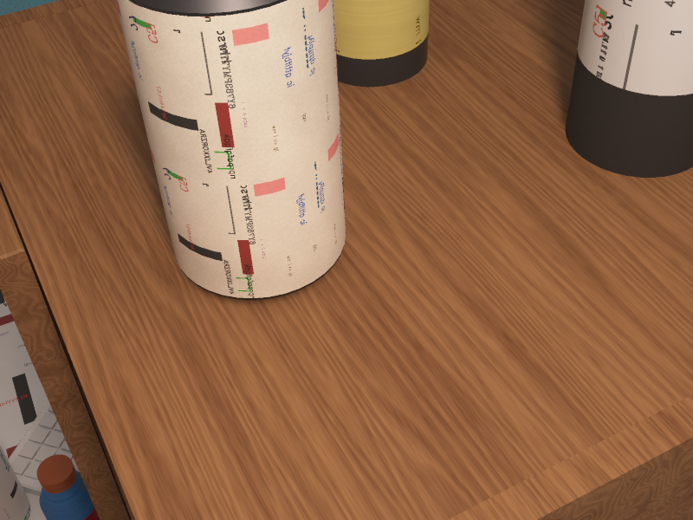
**Which object lies further away from the lens, the spot at pixel <158, 318> or the bottle located at <63, 490>?**
bottle located at <63, 490>

**Which object lies further away from the lens, the spot at pixel <40, 438> or the spot at pixel <683, 235>?**
spot at pixel <40, 438>

**Which object lies further away from the lens, the spot at pixel <466, 355> or the spot at pixel <62, 444>?**
spot at pixel <62, 444>

**Which object lies further away from the lens, the spot at pixel <676, 236> or the spot at pixel <41, 476>?**
spot at pixel <41, 476>

**How far is the bottle located at <63, 490> located from the spot at pixel <158, 318> in meters?**
0.499

